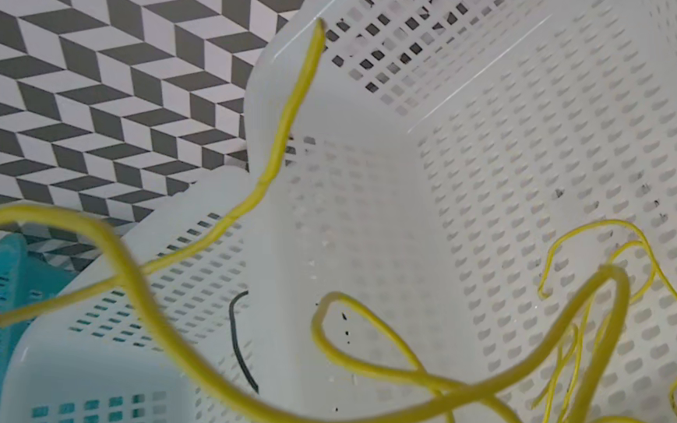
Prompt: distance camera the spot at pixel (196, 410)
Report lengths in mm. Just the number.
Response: 518

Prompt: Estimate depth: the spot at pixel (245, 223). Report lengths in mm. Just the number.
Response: 331

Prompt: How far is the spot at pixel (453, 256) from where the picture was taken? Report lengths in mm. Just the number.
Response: 347

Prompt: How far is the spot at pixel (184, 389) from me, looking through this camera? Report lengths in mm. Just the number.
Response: 528

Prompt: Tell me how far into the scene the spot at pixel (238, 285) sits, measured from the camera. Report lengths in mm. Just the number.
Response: 452

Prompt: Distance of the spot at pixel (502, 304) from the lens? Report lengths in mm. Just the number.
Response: 315

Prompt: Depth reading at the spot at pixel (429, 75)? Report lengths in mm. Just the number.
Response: 355

